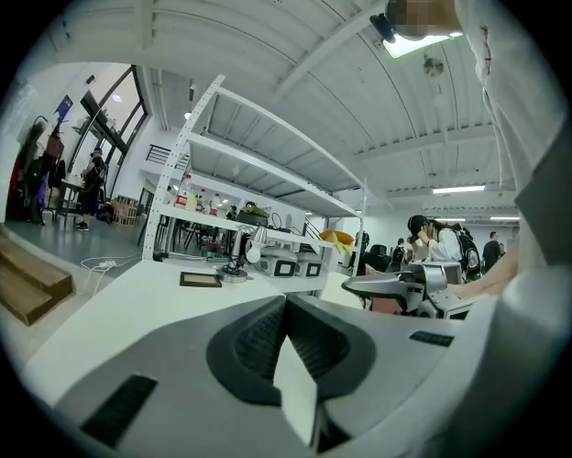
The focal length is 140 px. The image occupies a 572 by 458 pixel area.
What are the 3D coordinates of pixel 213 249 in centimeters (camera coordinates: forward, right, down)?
(174.8, -99.2, 27.9)

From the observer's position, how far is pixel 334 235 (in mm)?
1309

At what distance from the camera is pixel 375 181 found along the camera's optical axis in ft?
10.130

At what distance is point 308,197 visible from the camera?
1.290 m

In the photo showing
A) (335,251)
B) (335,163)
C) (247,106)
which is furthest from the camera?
(335,251)

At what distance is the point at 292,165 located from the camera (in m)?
1.521

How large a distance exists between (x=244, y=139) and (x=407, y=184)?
156.31 inches

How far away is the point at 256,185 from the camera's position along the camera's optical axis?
4.127ft

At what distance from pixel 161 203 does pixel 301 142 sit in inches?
43.59

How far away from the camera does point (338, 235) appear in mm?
1407

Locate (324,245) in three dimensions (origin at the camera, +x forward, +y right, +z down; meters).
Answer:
(1.179, 0.340, 0.145)

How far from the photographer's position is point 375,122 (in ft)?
4.984

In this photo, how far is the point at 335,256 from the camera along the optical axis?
201.7 centimetres

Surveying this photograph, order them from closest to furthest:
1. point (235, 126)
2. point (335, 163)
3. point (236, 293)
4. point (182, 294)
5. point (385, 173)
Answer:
point (182, 294) < point (236, 293) < point (235, 126) < point (335, 163) < point (385, 173)

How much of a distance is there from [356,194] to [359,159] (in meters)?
2.354

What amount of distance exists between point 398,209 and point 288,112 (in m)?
4.766

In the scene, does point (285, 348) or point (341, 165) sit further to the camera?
point (341, 165)

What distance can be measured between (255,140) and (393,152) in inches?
88.88

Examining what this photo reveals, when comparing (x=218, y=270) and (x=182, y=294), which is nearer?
(x=182, y=294)

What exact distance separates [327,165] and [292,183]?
2.198 ft

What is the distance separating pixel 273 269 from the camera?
108.9 centimetres

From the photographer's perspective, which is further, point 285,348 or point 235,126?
point 235,126

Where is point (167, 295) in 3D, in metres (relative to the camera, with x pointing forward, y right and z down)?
(0.298, -0.335, 0.189)
